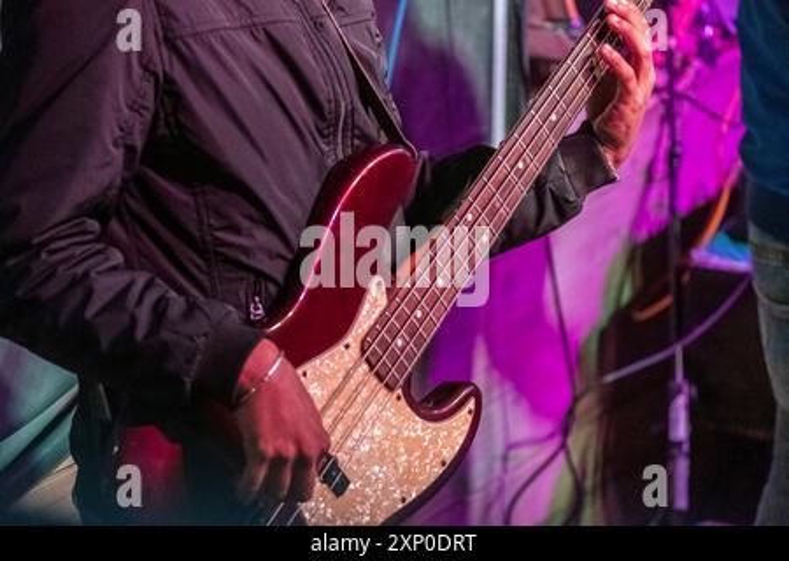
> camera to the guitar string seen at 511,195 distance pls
Approximately 2.08 metres.
